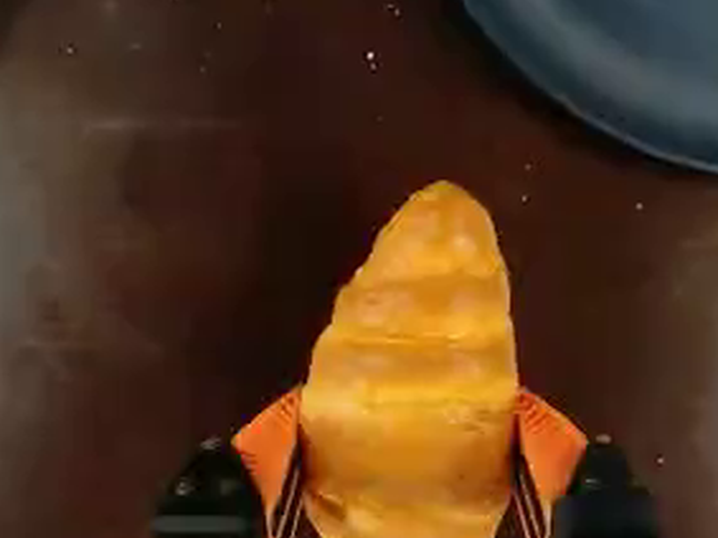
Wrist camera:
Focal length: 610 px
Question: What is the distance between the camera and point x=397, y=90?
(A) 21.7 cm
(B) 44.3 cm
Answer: (A) 21.7 cm

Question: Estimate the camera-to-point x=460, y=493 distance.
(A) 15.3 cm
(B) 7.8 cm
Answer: (A) 15.3 cm

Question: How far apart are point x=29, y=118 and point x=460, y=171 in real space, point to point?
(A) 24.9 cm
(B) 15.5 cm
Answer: (B) 15.5 cm

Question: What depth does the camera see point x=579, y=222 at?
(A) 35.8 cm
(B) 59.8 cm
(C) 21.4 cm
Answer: (C) 21.4 cm

